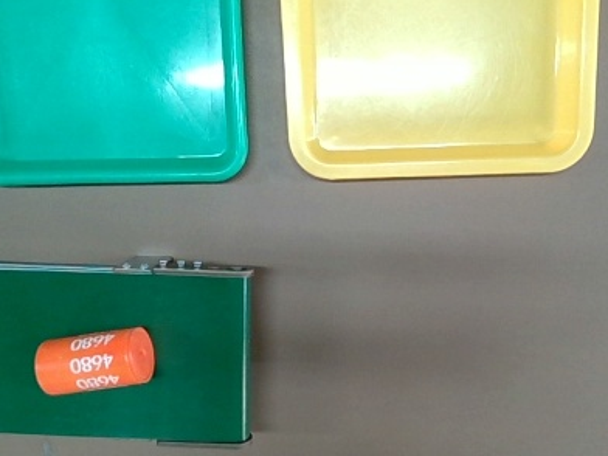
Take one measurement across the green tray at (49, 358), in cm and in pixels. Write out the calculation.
Physical size ≈ 15.0 cm
Edge pixels: (47, 433), (52, 266)
Size in pixels = √((52 − 47)² + (433 − 266)²) = 167 px
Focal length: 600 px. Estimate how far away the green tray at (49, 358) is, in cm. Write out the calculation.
Distance = focal length × physical size ÷ size in pixels = 600 × 15.0 ÷ 167 = 53.9 cm
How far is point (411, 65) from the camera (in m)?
0.532
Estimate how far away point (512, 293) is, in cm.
57.2
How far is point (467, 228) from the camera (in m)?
0.559
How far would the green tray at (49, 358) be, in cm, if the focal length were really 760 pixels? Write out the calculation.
Distance = focal length × physical size ÷ size in pixels = 760 × 15.0 ÷ 167 = 68.3 cm
